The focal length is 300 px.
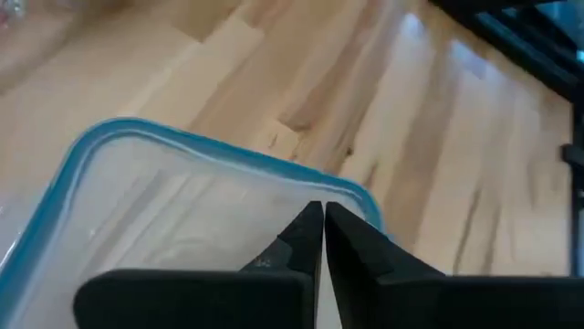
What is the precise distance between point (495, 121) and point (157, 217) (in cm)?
42.2

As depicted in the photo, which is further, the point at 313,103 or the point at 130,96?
the point at 313,103

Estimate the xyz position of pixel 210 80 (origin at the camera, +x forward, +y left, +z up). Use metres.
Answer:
(0.278, 0.079, 0.081)

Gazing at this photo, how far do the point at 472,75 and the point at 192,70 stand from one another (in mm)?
374

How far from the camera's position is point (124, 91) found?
24.7 centimetres

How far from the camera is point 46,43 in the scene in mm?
239

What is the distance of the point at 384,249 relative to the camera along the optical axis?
7.0 cm

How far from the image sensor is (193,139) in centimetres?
24.9

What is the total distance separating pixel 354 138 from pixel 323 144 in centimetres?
3.8

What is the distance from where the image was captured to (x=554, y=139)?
0.419 metres

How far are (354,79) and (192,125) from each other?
0.189 m

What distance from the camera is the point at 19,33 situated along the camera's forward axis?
234 millimetres

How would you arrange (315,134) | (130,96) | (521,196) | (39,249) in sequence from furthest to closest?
(521,196) → (315,134) → (130,96) → (39,249)

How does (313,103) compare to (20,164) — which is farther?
(313,103)

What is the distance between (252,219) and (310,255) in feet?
0.602

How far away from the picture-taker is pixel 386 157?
31.4cm

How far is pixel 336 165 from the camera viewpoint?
0.951 ft

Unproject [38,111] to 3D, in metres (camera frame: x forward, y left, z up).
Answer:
(0.220, 0.193, 0.042)

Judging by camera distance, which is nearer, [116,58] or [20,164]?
[20,164]

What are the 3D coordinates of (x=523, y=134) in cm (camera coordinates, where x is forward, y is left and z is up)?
(40.1, -31.4, 4.5)

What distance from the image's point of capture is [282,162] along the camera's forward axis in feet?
0.878

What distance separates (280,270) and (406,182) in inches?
10.94

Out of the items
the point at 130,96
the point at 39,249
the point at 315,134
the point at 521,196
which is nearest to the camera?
the point at 39,249
